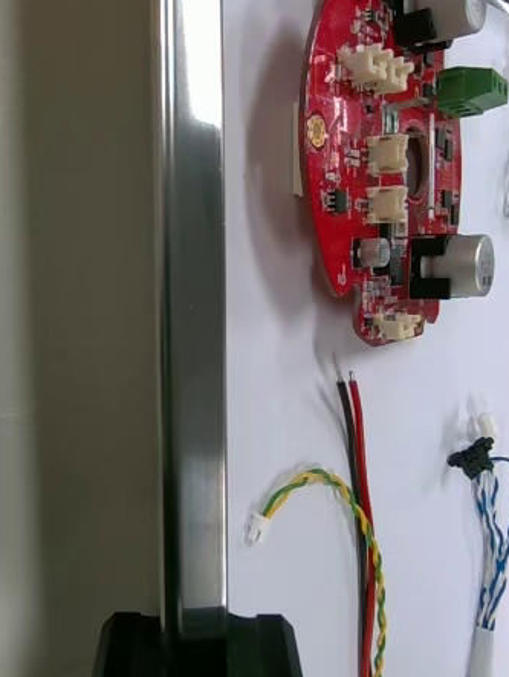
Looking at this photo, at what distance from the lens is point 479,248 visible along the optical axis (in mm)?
148

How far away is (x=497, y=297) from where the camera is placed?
21.0 centimetres

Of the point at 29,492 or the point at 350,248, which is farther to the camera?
the point at 350,248

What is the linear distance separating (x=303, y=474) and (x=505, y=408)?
105 millimetres

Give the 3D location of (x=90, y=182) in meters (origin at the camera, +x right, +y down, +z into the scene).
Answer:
(-0.030, -0.029, 0.108)

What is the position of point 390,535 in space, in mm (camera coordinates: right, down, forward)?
(39, 57, 177)

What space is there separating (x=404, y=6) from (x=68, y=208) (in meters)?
0.09

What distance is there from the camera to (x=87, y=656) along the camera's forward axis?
0.382 feet

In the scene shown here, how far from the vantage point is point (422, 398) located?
0.18m

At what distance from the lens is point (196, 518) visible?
0.302ft

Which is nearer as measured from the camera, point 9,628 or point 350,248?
point 9,628

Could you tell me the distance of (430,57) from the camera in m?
0.15

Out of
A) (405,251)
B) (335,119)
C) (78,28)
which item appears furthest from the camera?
(405,251)

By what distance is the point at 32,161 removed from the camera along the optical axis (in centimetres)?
10.1

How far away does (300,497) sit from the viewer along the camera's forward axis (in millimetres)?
149

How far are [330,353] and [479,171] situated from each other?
0.09m

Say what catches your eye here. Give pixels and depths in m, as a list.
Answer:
- board (382, 155): 0.134 m

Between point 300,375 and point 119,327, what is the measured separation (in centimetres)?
4.9
